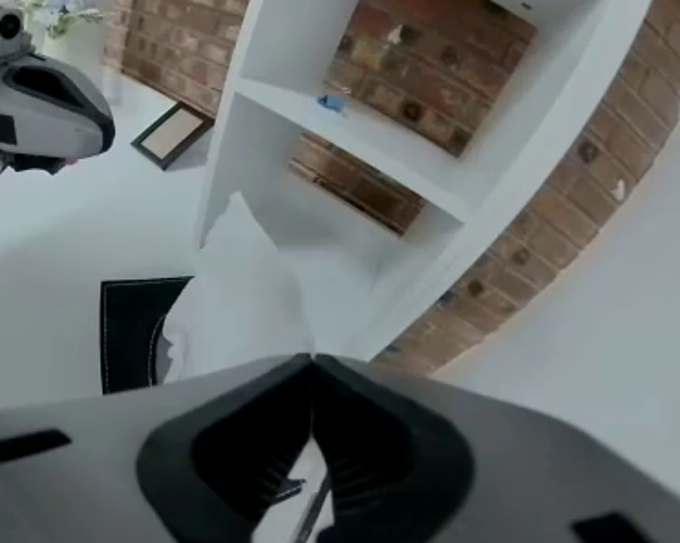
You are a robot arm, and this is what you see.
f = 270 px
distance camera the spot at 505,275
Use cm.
55.0
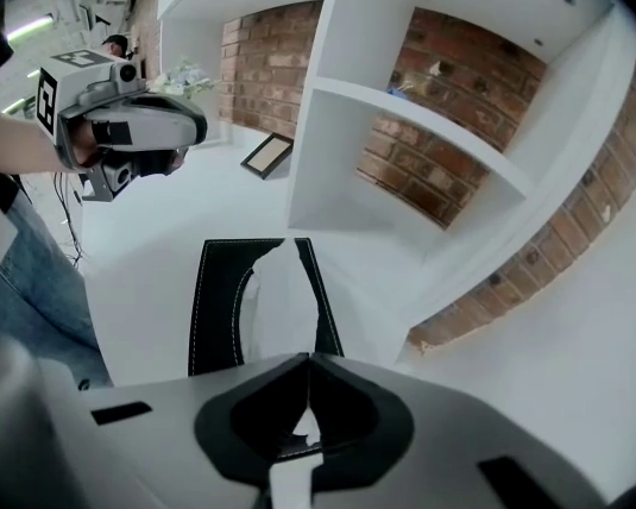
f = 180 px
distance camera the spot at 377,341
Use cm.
24.0
